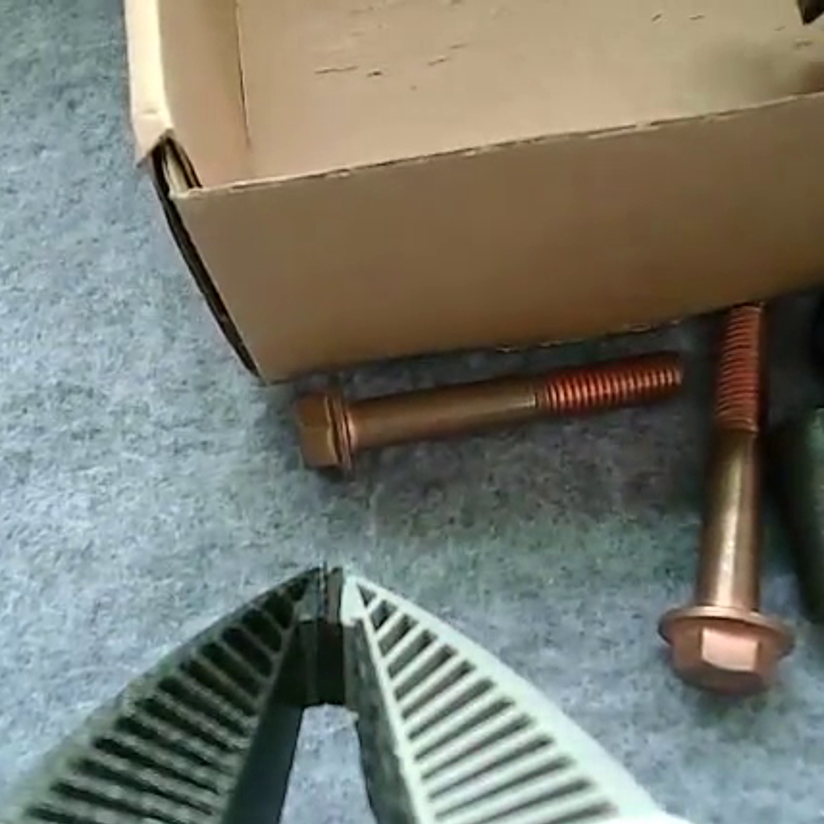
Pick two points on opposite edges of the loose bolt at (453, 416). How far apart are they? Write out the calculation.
Actual size ≈ 6.8 cm
Edges: (299, 434), (678, 391)
Apparent size = sqrt((678 - 299)^2 + (434 - 391)^2) = 381 px
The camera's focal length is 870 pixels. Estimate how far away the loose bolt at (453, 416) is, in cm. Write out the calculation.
Depth = focal length * actual size / apparent size = 870 * 6.8 / 381 = 15.5 cm
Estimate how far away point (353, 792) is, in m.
0.139
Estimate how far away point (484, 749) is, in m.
0.088
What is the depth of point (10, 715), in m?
0.148
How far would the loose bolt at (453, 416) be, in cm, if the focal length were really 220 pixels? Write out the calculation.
Depth = focal length * actual size / apparent size = 220 * 6.8 / 381 = 3.9 cm
